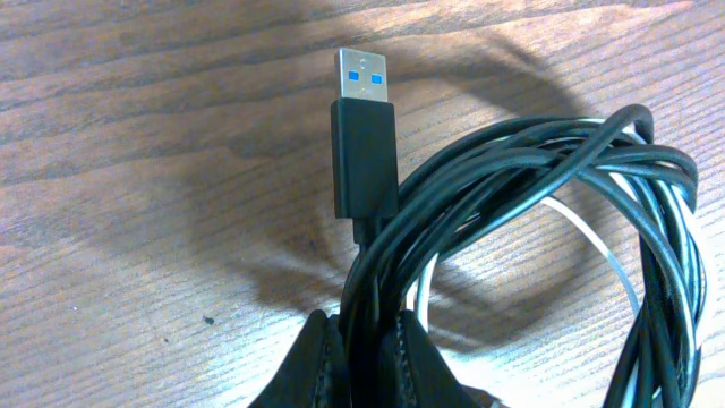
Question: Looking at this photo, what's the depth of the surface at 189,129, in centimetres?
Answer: 13.3cm

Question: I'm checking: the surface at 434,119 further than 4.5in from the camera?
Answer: yes

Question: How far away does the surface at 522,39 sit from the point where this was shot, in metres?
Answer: 0.151m

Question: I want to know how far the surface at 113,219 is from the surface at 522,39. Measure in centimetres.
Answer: 17.3cm

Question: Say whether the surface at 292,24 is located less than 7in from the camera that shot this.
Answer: yes

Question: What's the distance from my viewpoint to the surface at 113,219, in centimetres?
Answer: 13.1cm

